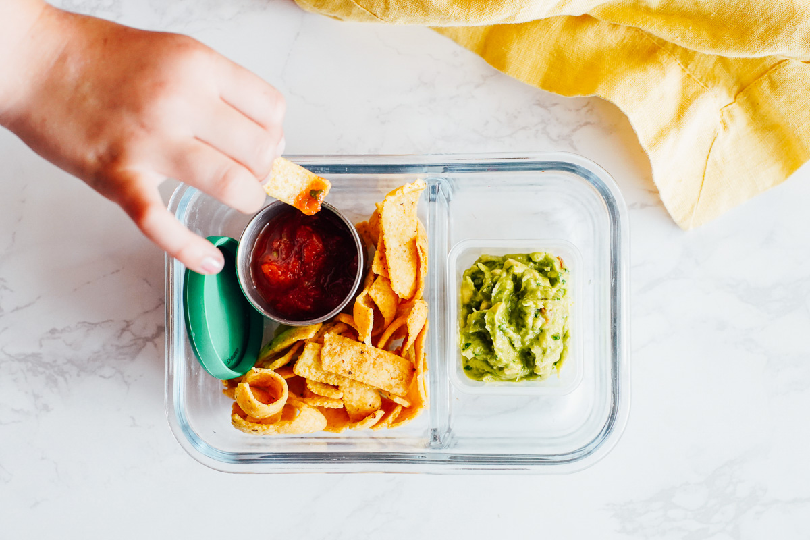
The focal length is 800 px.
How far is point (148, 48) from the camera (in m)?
0.30
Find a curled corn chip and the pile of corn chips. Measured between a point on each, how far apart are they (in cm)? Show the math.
Curled corn chip: pixel (286, 422), depth ≈ 35.9 cm
Pile of corn chips: pixel (352, 345), depth ≈ 36.9 cm
Offset across the image ≈ 4.4 cm
Depth offset = 36.9 − 35.9 = 1.0 cm
Total distance = √(offset across the image² + depth offset²) = √(4.4² + 1.0²) = 4.5 cm
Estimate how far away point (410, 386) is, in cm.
36.8
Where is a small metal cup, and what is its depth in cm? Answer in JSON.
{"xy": [248, 251], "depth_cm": 37.6}
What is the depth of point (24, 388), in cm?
42.2
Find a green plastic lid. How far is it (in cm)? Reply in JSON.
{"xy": [222, 317], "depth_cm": 37.5}
